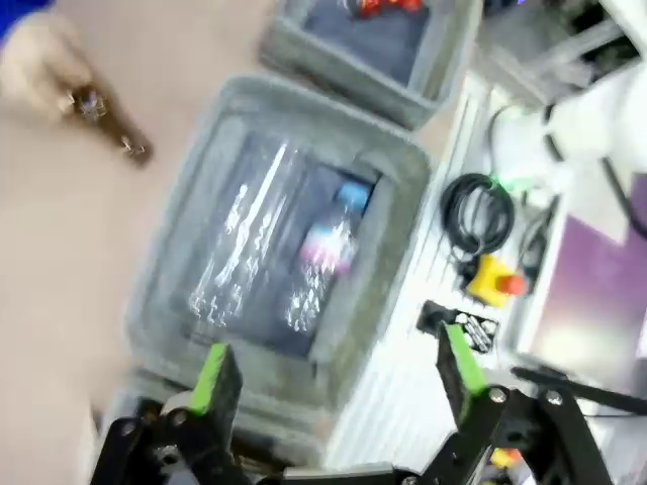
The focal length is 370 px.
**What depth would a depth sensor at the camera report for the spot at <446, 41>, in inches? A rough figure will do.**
around 17 inches

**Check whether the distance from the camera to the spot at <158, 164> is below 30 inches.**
yes

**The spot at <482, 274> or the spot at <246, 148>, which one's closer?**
the spot at <246, 148>

